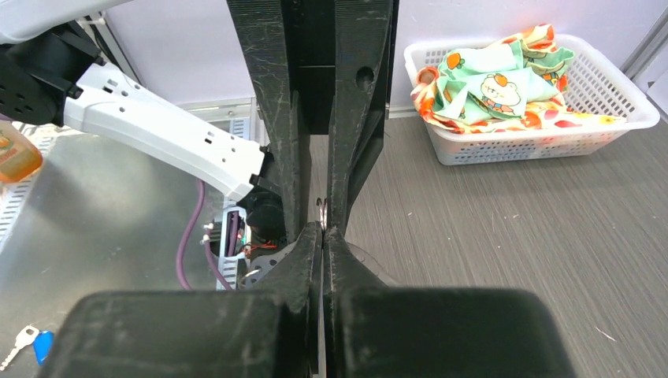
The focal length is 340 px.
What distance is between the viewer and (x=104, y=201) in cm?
56.5

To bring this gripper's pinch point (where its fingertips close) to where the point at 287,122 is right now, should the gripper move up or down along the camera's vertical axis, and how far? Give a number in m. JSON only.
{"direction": "up", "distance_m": 0.049}

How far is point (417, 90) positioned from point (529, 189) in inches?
9.94

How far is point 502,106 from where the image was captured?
1.831 feet

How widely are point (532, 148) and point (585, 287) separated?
0.22 meters

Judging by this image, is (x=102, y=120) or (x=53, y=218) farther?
(x=53, y=218)

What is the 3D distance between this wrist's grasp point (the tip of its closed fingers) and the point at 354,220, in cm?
39.2

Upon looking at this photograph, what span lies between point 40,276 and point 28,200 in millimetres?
162

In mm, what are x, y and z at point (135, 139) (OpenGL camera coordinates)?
(-202, 56, -352)

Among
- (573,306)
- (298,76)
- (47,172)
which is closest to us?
(298,76)

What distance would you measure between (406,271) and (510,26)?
0.50 m

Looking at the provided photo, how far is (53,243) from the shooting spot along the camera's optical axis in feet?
1.71

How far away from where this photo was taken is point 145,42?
1.913 feet

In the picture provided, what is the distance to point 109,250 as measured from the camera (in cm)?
51.3

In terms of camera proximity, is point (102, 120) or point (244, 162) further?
point (244, 162)

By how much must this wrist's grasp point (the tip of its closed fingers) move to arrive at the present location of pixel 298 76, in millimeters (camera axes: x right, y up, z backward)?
(-12, 73, -13)

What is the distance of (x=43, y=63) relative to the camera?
30.0cm

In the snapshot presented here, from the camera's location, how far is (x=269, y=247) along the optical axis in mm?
500

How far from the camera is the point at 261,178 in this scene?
1.303 feet

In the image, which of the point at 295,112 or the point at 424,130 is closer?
the point at 295,112

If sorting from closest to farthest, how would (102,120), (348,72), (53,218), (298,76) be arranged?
1. (348,72)
2. (298,76)
3. (102,120)
4. (53,218)

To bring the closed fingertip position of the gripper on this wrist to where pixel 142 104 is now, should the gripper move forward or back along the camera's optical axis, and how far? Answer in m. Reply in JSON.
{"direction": "forward", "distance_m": 0.200}

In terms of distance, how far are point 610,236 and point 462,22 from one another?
1.422 ft

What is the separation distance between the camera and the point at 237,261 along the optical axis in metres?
0.49

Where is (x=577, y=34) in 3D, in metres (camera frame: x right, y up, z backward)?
(0.484, 0.311, -0.658)

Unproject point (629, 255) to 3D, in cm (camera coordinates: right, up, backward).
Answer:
(43.8, -9.1, -49.3)

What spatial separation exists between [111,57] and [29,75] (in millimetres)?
339
